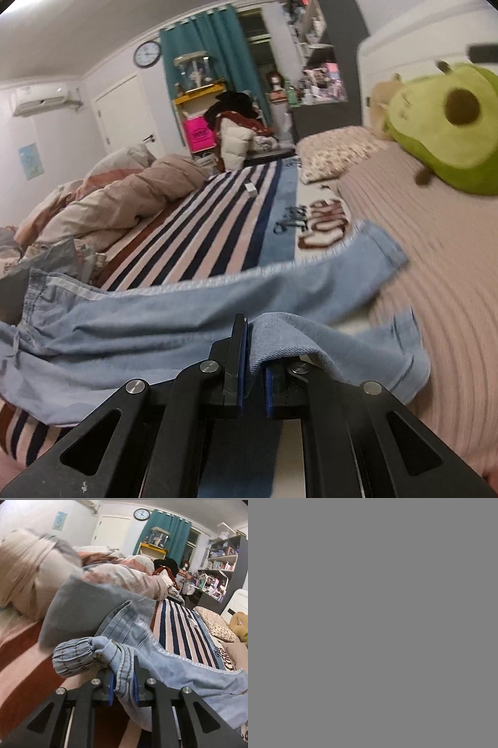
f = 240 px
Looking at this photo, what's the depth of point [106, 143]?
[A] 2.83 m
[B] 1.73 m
[A] 2.83 m
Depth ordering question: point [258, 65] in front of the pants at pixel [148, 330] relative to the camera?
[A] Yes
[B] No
[B] No
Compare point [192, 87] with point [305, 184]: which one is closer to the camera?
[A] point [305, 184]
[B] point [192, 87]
[A] point [305, 184]
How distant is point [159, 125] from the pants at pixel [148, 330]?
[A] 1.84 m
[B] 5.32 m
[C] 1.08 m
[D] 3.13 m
[D] 3.13 m
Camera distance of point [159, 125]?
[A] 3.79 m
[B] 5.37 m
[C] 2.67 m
[C] 2.67 m
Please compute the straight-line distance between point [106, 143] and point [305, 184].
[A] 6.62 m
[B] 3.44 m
[B] 3.44 m
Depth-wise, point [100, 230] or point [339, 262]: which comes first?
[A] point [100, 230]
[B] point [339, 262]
[B] point [339, 262]
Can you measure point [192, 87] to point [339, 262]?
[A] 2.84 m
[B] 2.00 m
[A] 2.84 m
